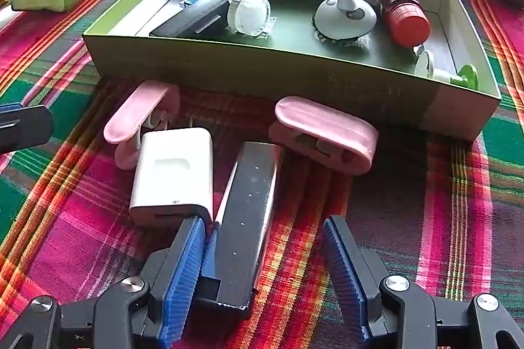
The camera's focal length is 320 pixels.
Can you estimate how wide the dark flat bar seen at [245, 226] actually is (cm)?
2.1 centimetres
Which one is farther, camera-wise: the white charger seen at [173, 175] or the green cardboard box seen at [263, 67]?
the green cardboard box
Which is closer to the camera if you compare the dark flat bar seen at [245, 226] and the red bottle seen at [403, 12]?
the dark flat bar
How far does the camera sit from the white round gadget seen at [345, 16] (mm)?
193 millimetres
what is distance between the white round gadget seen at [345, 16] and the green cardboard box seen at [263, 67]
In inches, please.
3.3 inches
